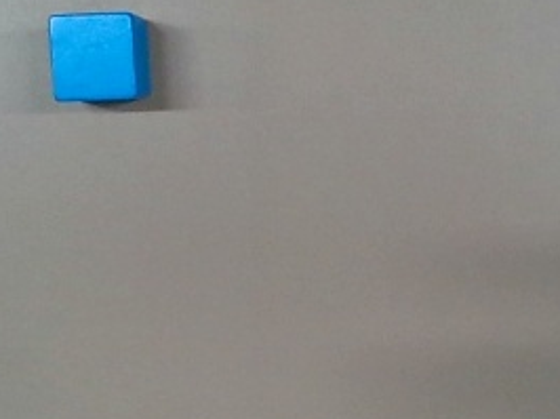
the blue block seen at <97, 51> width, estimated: 2.1 inches
